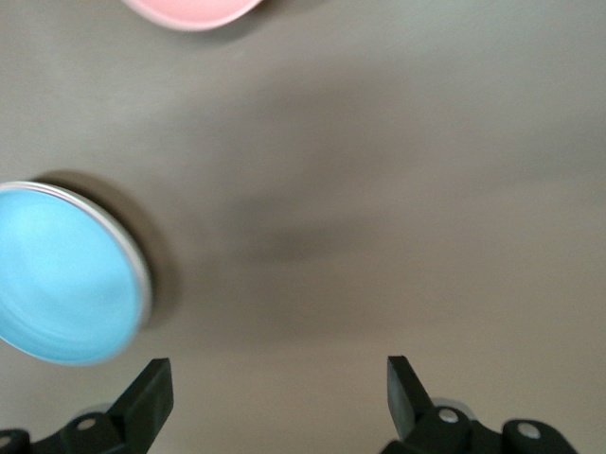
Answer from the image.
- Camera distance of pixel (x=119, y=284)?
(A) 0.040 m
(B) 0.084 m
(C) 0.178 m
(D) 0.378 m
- D
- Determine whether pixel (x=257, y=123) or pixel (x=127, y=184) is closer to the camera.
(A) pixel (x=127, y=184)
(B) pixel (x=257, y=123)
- B
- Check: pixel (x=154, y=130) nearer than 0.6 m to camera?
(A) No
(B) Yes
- B
